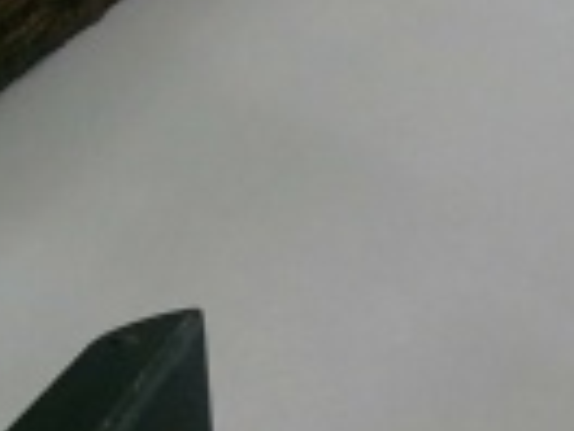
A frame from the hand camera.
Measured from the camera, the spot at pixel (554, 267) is 22.7 cm away.
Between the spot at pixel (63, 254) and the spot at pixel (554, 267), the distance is 15.0 cm.
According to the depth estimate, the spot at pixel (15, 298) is 29.4 cm from the camera.
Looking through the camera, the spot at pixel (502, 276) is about 23.2 cm away.
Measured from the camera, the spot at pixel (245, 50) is 32.8 cm away.
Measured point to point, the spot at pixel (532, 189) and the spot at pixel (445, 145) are 3.2 cm apart.
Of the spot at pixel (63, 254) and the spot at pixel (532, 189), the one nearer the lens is the spot at pixel (532, 189).
